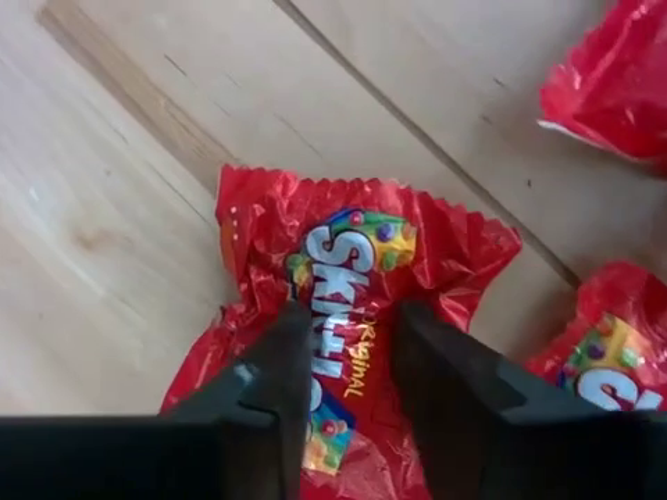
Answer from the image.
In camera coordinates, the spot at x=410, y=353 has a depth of 91 mm.
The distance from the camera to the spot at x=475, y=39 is 96 mm.
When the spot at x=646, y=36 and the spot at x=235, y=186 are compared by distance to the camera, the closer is the spot at x=646, y=36.
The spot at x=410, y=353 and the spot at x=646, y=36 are 69 mm apart.
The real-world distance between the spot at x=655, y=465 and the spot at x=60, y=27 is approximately 139 mm.
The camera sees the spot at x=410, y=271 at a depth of 94 mm.
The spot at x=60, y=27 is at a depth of 109 mm.
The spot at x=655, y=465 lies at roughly 37 mm from the camera.
